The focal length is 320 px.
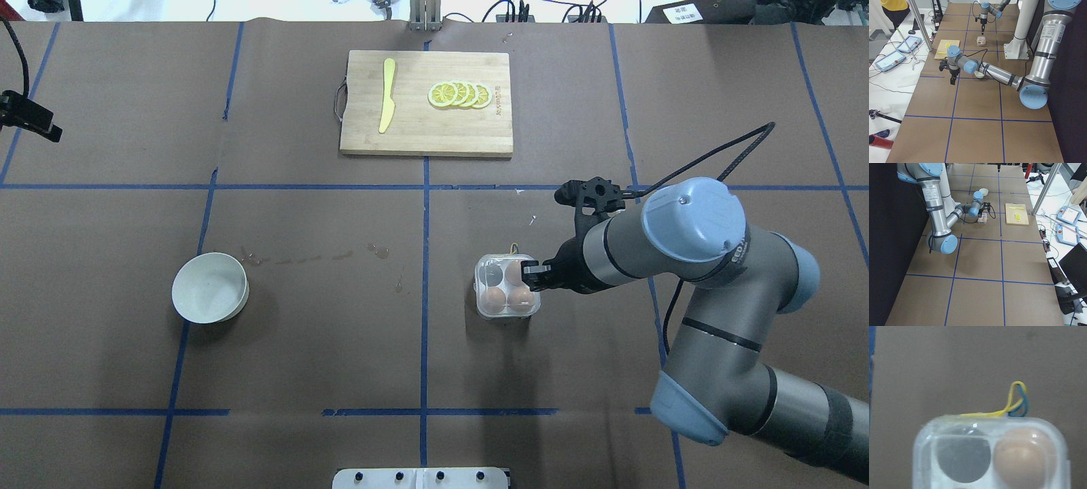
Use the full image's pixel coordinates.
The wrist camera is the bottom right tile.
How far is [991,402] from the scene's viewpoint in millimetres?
263

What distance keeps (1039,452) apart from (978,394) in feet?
0.262

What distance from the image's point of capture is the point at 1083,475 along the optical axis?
0.788 ft

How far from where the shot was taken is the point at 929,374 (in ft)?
0.925

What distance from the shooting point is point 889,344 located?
0.295 meters

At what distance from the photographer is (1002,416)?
10.13 inches

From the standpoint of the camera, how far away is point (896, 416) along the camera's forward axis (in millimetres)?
293

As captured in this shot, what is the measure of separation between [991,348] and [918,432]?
0.098 metres

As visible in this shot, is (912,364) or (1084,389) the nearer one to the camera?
(1084,389)

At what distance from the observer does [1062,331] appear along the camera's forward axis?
0.245 m

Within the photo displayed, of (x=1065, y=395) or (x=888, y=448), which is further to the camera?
(x=888, y=448)

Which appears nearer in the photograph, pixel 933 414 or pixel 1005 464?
pixel 1005 464

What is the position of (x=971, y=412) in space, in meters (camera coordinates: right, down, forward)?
(-0.006, 0.005, 0.269)

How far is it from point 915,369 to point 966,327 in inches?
2.36

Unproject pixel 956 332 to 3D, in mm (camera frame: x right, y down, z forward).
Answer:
(-19, -65, 274)

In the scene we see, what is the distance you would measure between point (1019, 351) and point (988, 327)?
3.5cm

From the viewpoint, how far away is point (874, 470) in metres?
0.300
